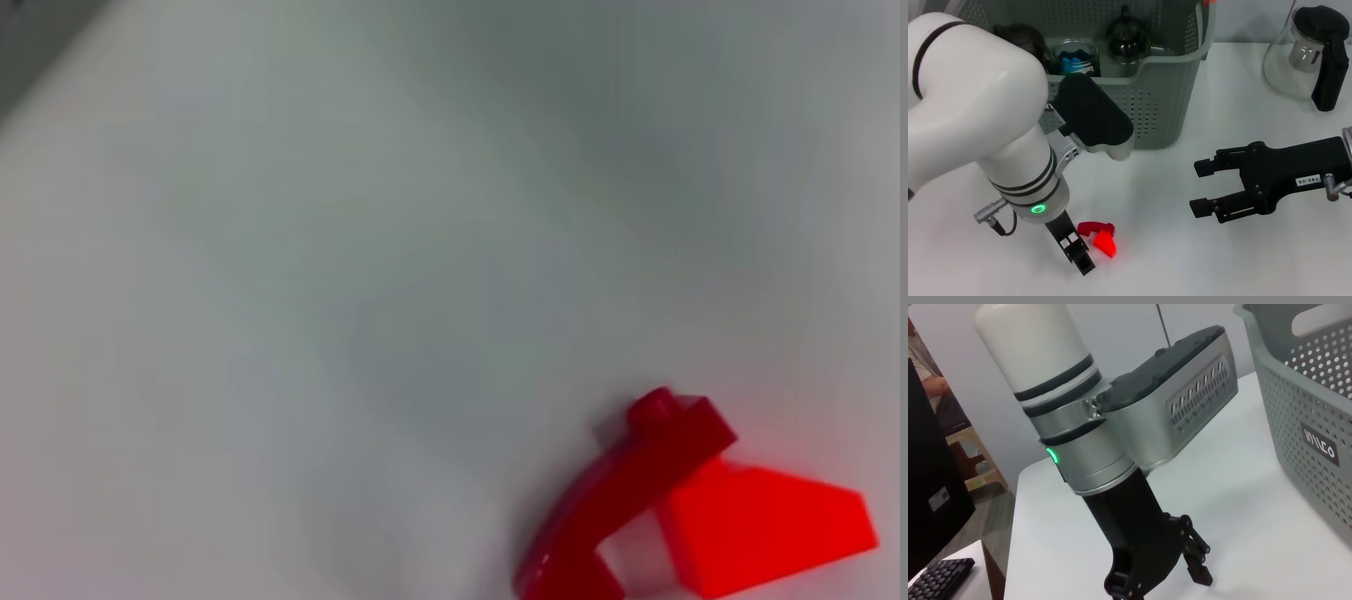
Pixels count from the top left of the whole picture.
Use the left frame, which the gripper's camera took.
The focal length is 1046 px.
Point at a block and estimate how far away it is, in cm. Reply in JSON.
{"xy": [696, 516], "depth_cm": 18.2}
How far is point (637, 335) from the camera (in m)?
0.19
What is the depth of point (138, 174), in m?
0.20
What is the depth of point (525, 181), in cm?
19.9
